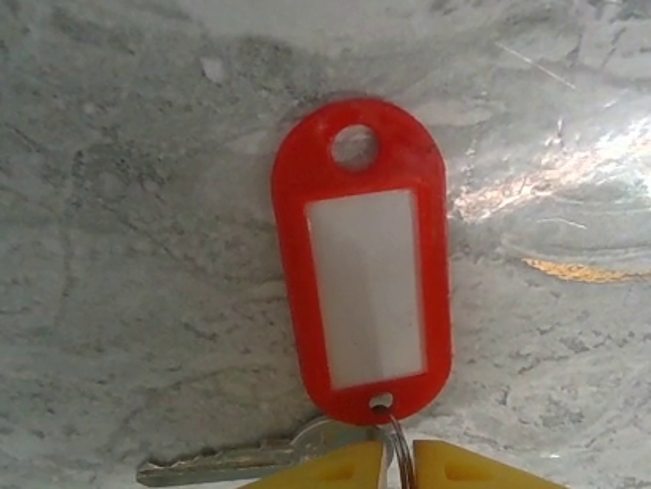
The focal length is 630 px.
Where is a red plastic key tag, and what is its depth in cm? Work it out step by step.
Pixel: (361, 226)
Opposite edges: (285, 266), (447, 255)
Size in pixels = sqrt((447 - 285)^2 + (266 - 255)^2) = 162 px
Physical size ≈ 2.2 cm
Distance = focal length * physical size / size in pixels = 630 * 2.2 / 162 = 8.6 cm
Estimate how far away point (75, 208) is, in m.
0.076
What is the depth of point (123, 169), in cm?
7.5
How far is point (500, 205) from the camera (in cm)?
8.6
